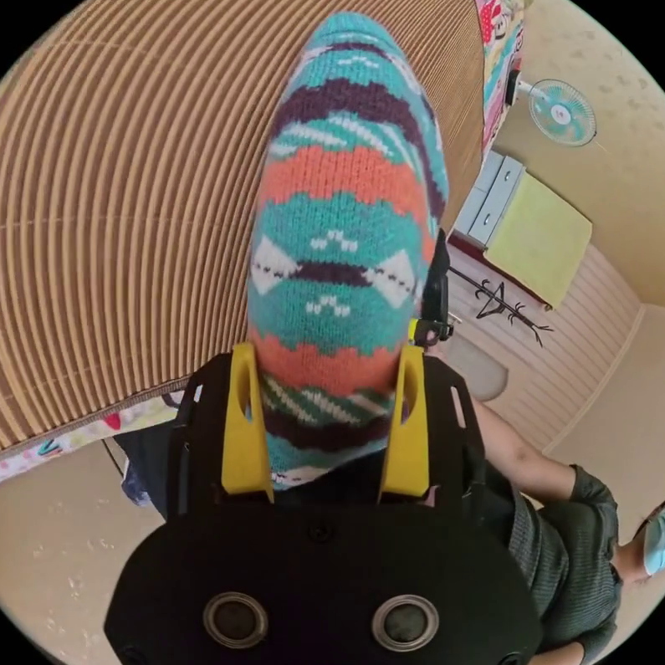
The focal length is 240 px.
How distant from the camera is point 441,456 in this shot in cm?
6.6

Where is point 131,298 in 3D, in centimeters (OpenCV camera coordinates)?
(-12.6, -2.4, 11.6)

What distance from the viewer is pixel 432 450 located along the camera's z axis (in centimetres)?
6.8

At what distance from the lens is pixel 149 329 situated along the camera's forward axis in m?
0.14

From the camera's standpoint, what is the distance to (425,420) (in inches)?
3.06

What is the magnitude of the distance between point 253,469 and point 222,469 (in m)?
0.01

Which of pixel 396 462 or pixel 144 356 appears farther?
pixel 144 356

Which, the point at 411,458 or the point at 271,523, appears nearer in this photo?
the point at 271,523

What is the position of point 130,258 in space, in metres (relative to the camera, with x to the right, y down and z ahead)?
(-0.118, -0.046, 0.105)

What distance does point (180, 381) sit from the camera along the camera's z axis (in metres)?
0.19

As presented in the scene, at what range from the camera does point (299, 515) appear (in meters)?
0.05

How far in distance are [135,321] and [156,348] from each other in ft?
0.11

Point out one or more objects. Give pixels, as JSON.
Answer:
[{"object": "striped knit sweater", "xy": [340, 246]}, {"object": "ribbed mat", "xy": [77, 213]}]

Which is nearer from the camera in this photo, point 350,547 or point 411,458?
point 350,547

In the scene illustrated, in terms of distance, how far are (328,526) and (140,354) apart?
17.2cm

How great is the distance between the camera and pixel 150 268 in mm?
119

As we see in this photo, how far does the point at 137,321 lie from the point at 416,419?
0.17m

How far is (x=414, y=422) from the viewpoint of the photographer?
7.7 cm
